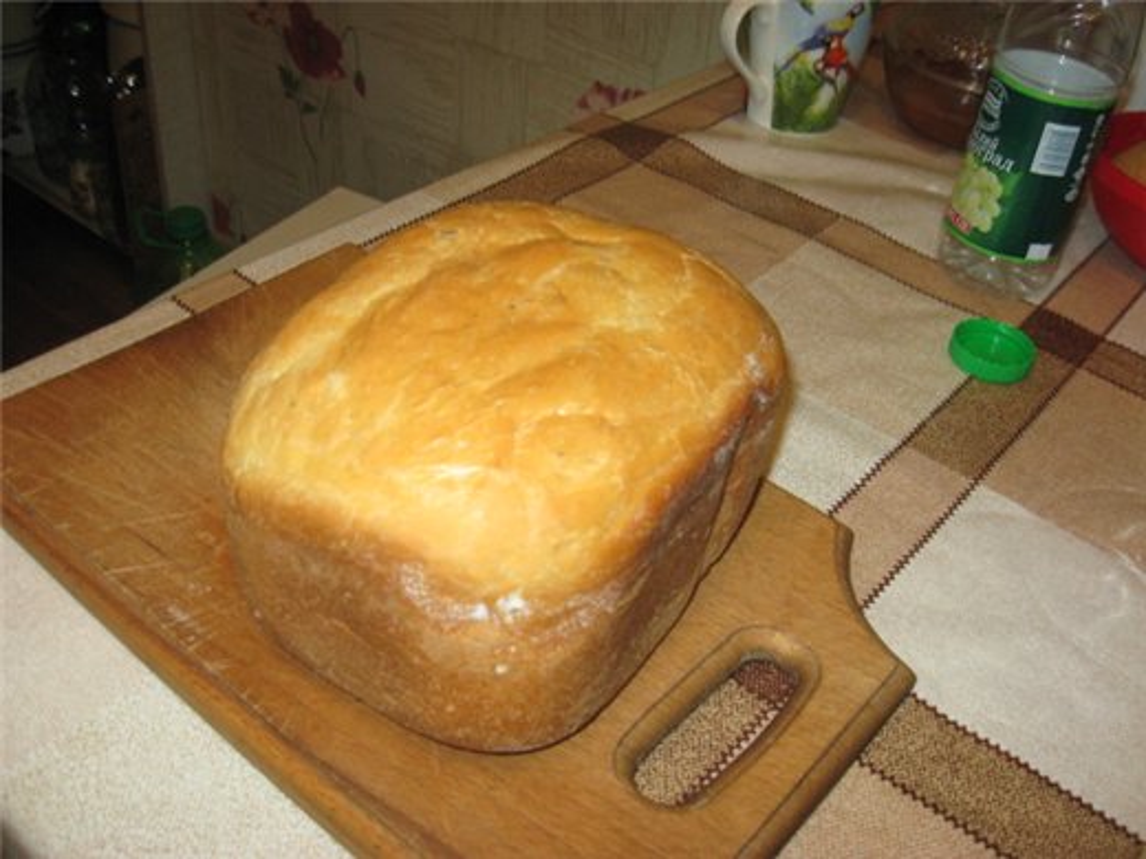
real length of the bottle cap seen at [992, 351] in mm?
37 mm

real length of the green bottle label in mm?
90 mm

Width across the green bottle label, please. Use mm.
52 mm

